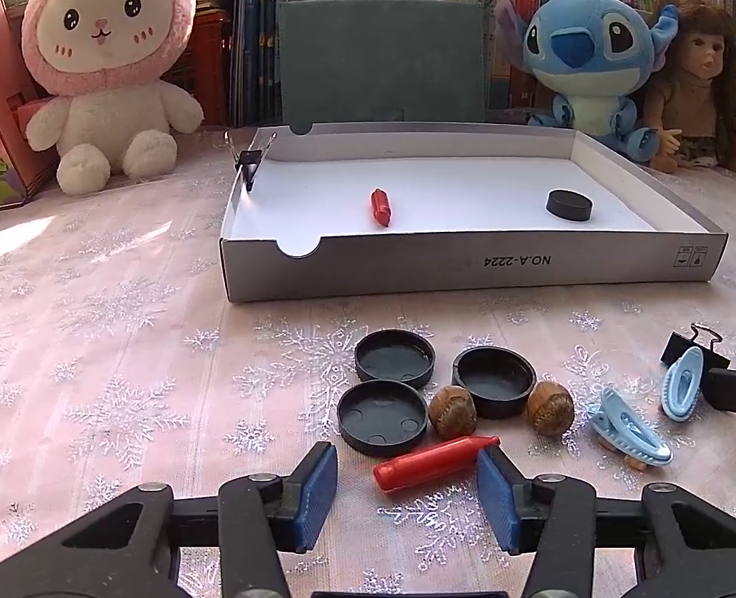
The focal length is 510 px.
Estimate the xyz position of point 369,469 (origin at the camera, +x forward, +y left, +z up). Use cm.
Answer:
(16.8, 0.0, -5.9)

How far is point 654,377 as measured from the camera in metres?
0.20

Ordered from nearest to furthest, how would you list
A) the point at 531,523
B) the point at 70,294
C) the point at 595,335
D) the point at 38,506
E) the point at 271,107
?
the point at 531,523 → the point at 38,506 → the point at 595,335 → the point at 70,294 → the point at 271,107

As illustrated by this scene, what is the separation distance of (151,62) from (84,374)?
0.32m

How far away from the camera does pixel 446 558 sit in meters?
0.14

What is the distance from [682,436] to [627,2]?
66.6cm

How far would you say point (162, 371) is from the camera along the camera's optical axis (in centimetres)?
20.6

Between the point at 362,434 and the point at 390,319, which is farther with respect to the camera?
the point at 390,319

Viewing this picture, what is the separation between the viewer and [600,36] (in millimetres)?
420

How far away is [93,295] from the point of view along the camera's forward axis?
0.842ft

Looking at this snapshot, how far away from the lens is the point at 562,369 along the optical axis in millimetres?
210

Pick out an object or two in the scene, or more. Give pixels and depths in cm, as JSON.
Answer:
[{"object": "grey box", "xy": [467, 275], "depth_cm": 25.4}, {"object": "black cap", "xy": [568, 204], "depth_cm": 33.7}]

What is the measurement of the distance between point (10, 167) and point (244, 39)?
0.935 feet

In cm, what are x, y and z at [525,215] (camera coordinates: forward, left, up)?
(34.1, -11.0, 6.0)

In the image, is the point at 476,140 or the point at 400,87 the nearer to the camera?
the point at 476,140

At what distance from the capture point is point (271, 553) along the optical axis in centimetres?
7.2

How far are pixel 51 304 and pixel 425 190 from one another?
0.888 ft

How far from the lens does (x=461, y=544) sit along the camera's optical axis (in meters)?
0.14
